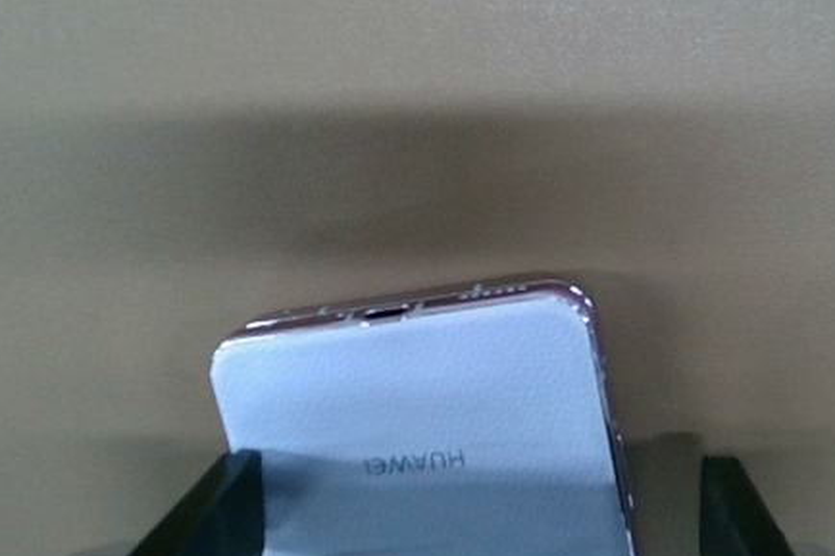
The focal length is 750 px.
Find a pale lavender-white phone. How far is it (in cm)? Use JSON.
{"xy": [431, 431], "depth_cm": 13.8}
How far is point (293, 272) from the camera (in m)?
0.149
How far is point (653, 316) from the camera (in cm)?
14.8
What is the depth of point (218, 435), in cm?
15.7
